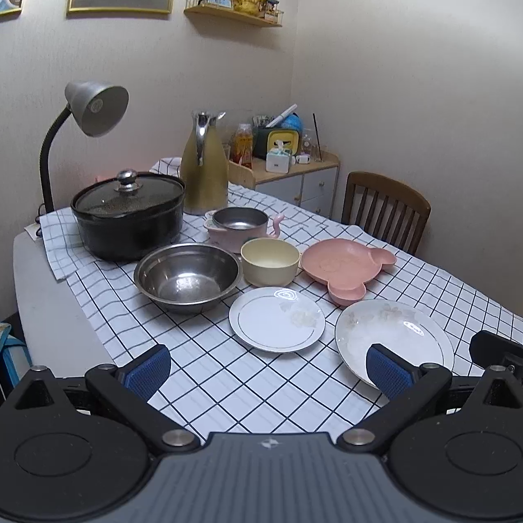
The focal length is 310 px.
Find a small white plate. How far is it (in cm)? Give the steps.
Pixel: (277, 318)
Edges: (229, 310), (324, 329)
Apparent size = √((324 − 229)² + (329 − 310)²) = 97 px
Actual size ≈ 15.7 cm
Depth = focal length × actual size / apparent size = 310 × 15.7 / 97 = 50.2 cm
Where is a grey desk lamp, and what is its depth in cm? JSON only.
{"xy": [96, 109], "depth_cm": 55.2}
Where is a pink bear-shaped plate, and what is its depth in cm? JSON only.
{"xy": [344, 265], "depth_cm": 65.9}
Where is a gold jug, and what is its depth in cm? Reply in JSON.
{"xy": [205, 168], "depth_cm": 75.9}
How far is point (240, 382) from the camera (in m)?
0.395
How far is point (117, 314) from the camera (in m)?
0.467
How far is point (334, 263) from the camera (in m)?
0.664
